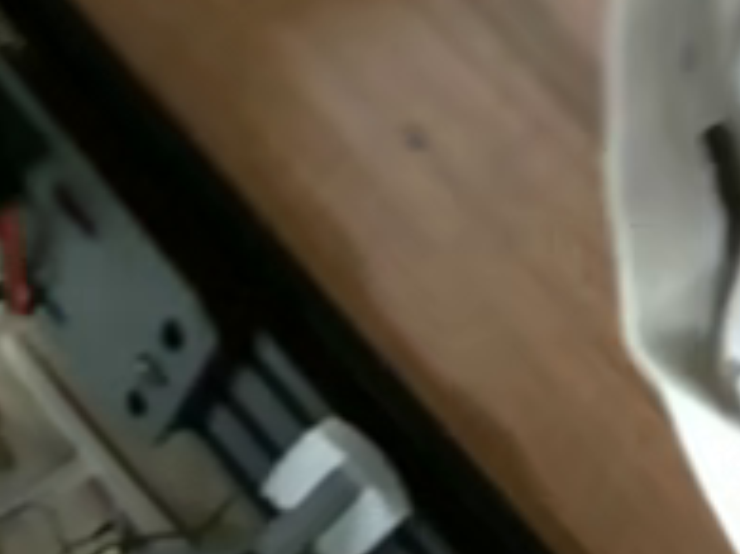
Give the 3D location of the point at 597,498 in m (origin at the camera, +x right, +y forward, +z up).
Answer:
(0.044, 0.237, -0.043)

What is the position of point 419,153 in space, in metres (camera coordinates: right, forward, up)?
(0.009, 0.225, 0.022)

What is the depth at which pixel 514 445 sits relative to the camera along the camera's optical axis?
24.6cm

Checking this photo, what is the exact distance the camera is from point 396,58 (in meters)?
0.22

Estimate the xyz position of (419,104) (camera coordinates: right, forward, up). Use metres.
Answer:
(0.009, 0.219, 0.030)

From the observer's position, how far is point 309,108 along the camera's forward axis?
9.47 inches

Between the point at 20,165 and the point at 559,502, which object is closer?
the point at 559,502

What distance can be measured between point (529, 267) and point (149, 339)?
0.299 ft

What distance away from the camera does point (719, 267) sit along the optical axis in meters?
0.12

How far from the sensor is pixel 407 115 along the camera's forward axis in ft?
0.73

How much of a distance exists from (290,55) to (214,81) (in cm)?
2.7

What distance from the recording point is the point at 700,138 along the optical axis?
0.11m

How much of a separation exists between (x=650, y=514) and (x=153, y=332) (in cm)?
11.1

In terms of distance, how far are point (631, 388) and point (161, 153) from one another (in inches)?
4.71

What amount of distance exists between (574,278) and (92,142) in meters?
0.11

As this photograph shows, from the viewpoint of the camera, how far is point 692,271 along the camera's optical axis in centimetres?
11.9

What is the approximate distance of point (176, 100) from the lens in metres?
0.27

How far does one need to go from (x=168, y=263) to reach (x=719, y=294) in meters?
0.15

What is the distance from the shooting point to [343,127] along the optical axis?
23.7cm
